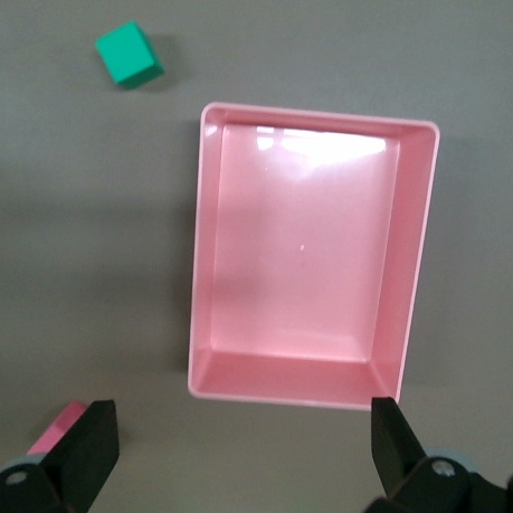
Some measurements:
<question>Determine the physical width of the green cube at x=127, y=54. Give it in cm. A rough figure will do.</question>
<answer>5 cm.</answer>
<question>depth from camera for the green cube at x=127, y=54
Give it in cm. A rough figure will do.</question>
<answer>47 cm.</answer>
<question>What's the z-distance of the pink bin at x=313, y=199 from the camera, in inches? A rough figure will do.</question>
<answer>21 in.</answer>
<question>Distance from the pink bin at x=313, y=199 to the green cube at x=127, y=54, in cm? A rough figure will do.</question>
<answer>27 cm.</answer>
